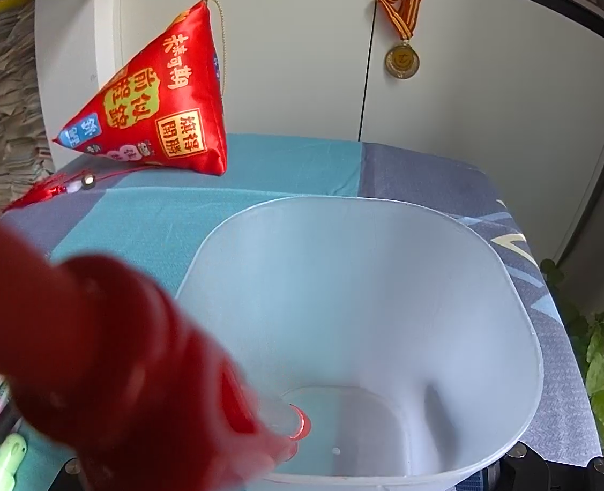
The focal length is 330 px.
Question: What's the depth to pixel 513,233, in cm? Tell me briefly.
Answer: It's about 24.7 centimeters away.

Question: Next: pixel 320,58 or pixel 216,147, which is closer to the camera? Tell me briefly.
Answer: pixel 216,147

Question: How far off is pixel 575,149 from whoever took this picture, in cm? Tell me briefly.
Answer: I'd say 48.6 centimeters.

